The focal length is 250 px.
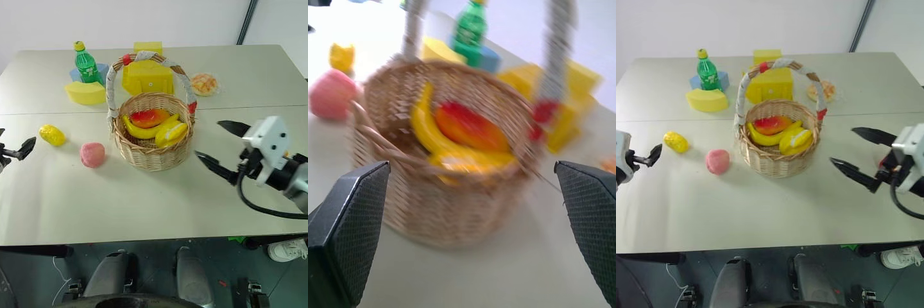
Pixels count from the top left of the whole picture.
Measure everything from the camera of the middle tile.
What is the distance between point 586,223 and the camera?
8.3 centimetres

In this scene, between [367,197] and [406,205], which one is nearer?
[367,197]

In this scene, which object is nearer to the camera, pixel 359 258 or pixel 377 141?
pixel 359 258

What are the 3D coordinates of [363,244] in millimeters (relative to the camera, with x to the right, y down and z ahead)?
(-29, 26, 73)

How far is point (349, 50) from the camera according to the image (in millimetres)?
414

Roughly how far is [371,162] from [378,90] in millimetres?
110

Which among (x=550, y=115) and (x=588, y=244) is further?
(x=550, y=115)

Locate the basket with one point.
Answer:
(443, 212)

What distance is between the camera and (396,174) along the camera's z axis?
17.5 centimetres

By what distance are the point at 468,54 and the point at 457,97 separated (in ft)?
0.605

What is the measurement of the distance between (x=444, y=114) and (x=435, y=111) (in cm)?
1.5

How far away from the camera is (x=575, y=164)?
96 millimetres

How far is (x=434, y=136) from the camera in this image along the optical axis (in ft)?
0.956

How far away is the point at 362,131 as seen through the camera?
0.608 ft

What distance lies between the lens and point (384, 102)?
0.922 feet

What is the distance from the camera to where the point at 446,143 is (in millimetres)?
290

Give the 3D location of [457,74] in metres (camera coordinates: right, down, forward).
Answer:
(-0.005, -0.104, 0.331)

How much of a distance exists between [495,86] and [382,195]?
0.906 ft
